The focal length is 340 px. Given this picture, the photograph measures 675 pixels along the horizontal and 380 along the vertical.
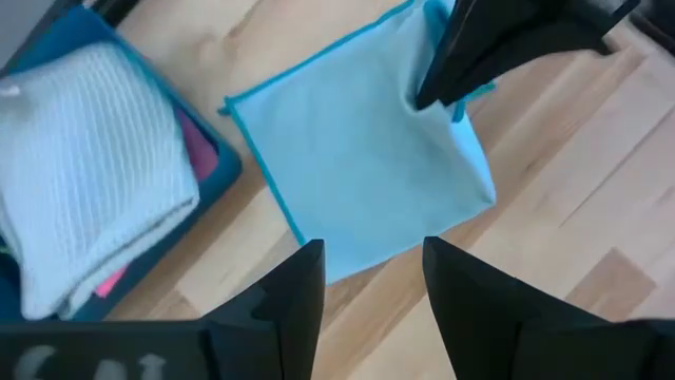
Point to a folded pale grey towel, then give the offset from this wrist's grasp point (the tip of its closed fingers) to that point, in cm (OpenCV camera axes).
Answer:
[84, 190], offset (-20.8, -2.2, 15.2)

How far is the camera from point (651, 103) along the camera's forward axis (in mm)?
295

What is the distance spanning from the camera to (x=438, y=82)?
16.7 centimetres

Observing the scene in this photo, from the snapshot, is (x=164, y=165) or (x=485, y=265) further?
(x=164, y=165)

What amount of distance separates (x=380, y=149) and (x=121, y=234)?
21.7 centimetres

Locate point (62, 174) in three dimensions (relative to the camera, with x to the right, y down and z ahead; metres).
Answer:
(-0.216, -0.015, 0.262)

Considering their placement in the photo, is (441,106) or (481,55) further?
(441,106)

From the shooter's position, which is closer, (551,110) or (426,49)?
(426,49)

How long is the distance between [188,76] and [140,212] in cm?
15.6

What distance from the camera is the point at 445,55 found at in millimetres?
156

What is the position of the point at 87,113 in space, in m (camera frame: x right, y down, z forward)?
(-0.210, -0.066, 0.279)

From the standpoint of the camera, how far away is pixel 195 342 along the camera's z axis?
3.5 centimetres

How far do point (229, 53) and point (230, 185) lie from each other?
0.130m

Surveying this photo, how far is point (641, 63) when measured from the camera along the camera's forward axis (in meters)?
0.298

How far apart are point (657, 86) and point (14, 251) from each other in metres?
0.582

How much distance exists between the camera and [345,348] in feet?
1.009

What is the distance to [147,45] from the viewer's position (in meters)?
0.341

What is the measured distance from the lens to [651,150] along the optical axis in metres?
0.293
